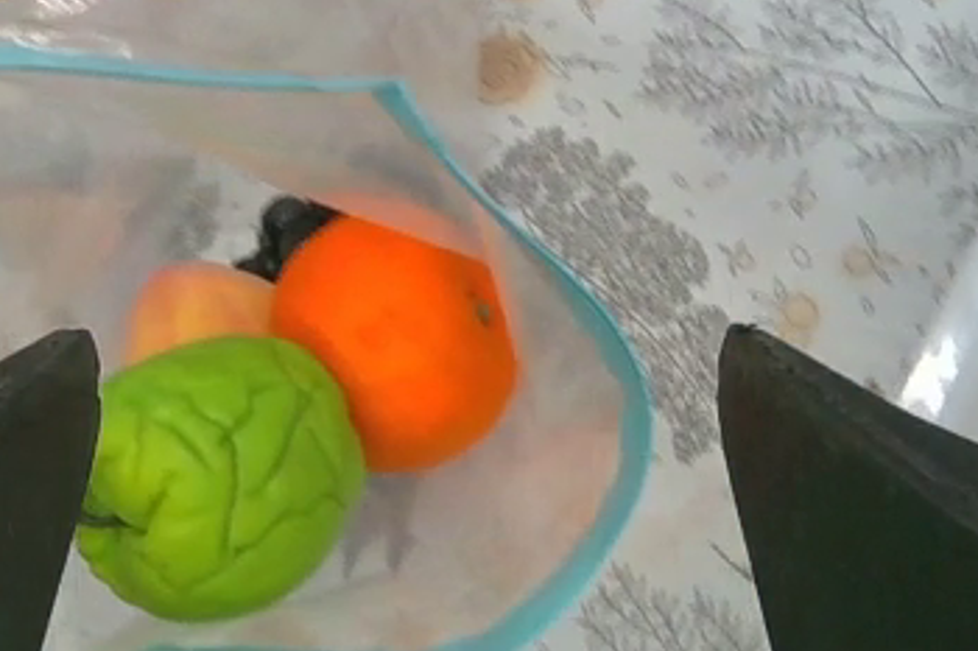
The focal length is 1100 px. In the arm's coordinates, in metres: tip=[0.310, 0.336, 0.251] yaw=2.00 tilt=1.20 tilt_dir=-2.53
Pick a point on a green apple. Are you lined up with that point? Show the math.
Green apple: at (222, 470)
Where the gripper would land if lowered straight down: (715, 466)
Error right in the image ≈ -0.084 m
Error up in the image ≈ -0.009 m
Image right, in the arm's axes = (cos(yaw), sin(yaw)) = (cos(2.00), sin(2.00)) = (-0.416, 0.909)
Image up, in the arm's axes = (-sin(yaw), cos(yaw)) = (-0.909, -0.416)
Move = error right * image right + error up * image up = -0.084 * (-0.416, 0.909) + (-0.009) * (-0.909, -0.416) = (0.043, -0.073) m
Target = tip + move = (0.310, 0.336) + (0.043, -0.073) = (0.353, 0.263) m
Length of the move = sqrt(0.043^2 + (-0.073)^2) = 0.085 m
Lined up (within 0.02 m)? 0.085 >= 0.02, so no
